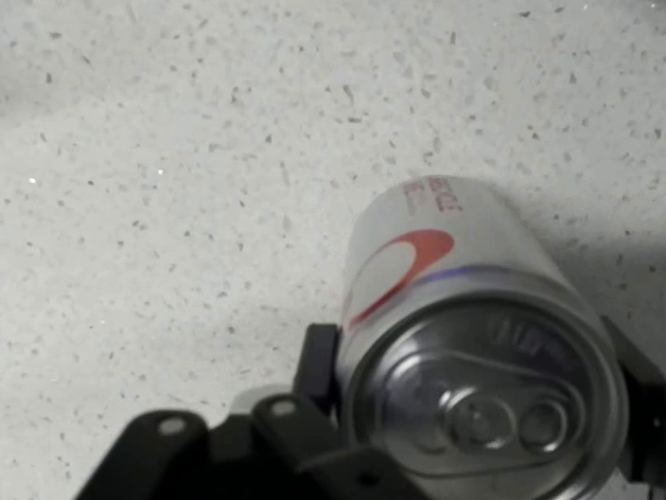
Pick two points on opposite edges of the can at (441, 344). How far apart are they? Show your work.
Real size ~ 5.4 cm
Endpoints: (341, 344), (611, 344)
Size in the image = 611 - 341 = 270 px
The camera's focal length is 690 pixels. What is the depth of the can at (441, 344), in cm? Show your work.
Distance from the camera = focal length * real size / size in the image = 690 * 5.4 / 270 = 13.8 cm
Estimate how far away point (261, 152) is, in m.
0.228
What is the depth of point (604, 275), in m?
0.230
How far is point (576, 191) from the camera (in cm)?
22.2
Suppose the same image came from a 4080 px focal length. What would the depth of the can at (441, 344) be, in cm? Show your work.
Distance from the camera = focal length * real size / size in the image = 4080 * 5.4 / 270 = 81.6 cm
